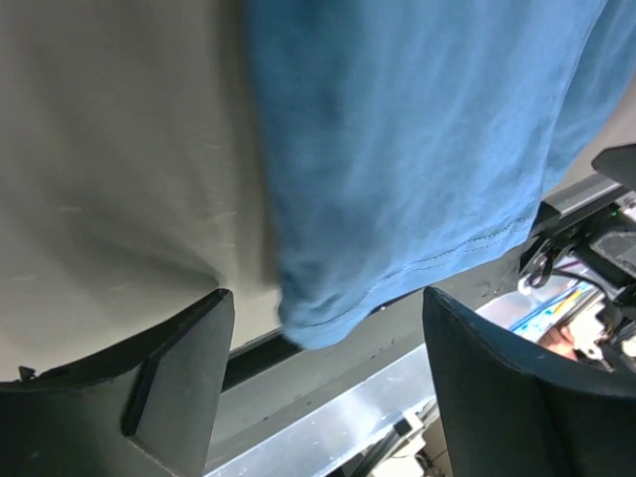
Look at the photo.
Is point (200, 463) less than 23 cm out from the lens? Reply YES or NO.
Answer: YES
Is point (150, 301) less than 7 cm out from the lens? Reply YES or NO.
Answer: NO
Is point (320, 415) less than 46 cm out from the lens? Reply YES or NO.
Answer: YES
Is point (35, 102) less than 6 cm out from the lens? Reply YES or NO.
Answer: NO
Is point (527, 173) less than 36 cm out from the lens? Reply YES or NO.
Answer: YES
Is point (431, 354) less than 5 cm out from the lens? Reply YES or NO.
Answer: NO
